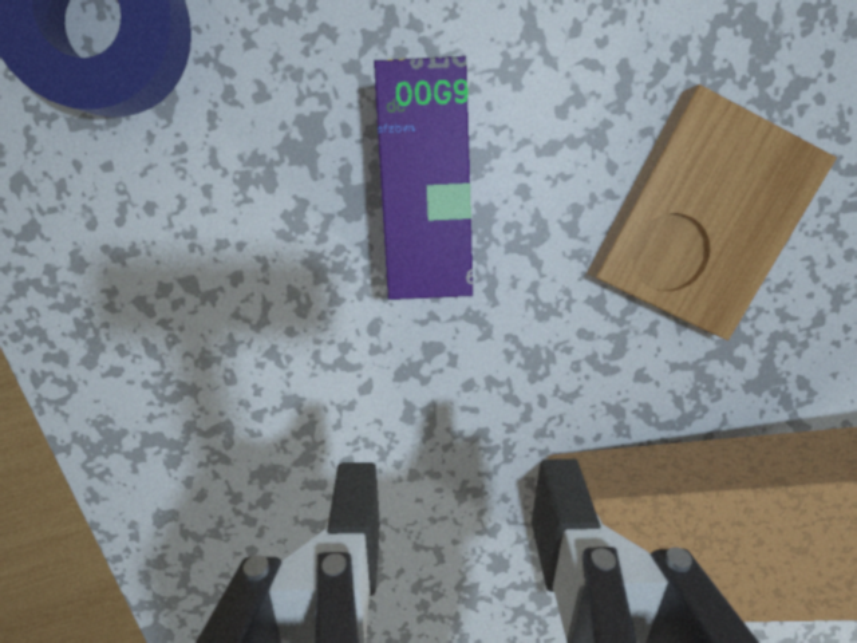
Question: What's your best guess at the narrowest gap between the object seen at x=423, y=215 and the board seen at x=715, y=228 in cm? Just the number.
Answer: 5

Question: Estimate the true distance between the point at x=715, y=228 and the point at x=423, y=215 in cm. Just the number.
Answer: 12

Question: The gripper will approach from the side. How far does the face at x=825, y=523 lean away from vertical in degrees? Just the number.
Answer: 77

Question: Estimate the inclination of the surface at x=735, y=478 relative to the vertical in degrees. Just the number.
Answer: 0

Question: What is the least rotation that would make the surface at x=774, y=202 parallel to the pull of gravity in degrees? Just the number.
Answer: 90

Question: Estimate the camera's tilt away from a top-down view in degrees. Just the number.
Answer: 12

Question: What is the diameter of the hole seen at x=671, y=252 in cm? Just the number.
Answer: 3

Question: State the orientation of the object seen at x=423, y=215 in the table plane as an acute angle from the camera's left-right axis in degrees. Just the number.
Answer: 87

